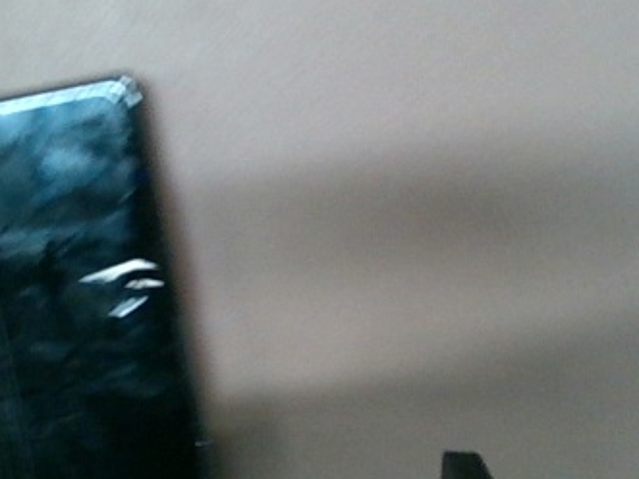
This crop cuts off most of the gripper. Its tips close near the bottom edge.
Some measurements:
**Question:** sideways and vertical correction to aim the gripper at the phone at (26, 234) (m)?
**Answer:** Left by 0.054 meters, then up by 0.047 meters.

**Question:** Forward gap along the approach axis between gripper tips and the phone (m)?
**Answer:** 0.036 meters.

